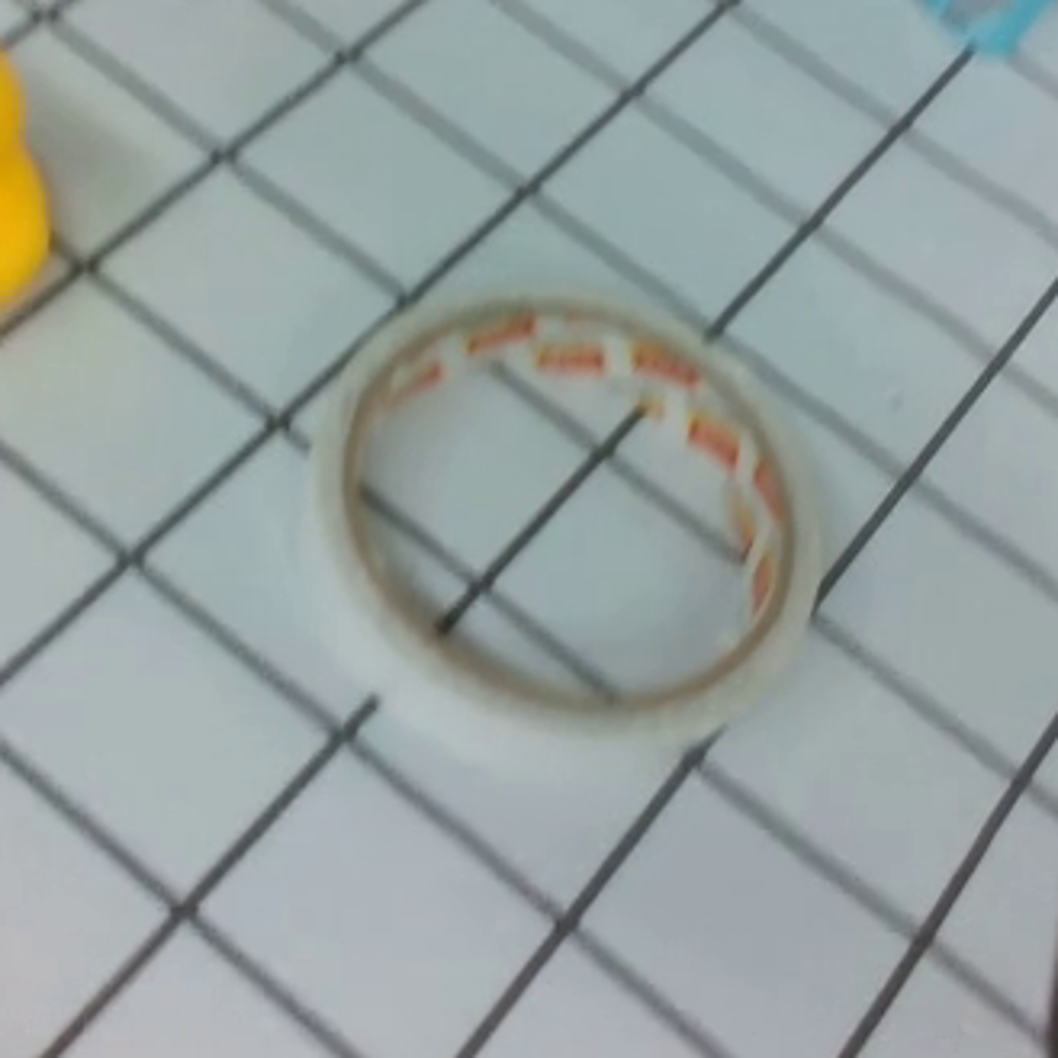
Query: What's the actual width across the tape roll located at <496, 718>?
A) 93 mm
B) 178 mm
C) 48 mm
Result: A)
